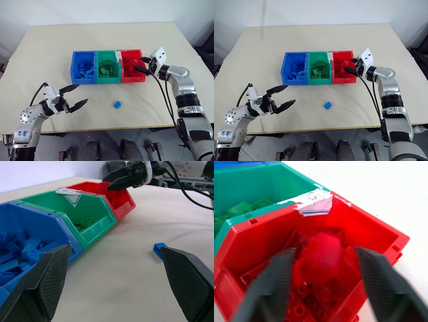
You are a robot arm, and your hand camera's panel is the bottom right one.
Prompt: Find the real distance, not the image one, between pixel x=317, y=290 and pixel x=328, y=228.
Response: approx 10.9 centimetres

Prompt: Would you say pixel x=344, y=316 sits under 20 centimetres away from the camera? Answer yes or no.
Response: yes

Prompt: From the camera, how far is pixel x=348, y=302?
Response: Pixel x=348, y=302 sits about 9.6 centimetres away.

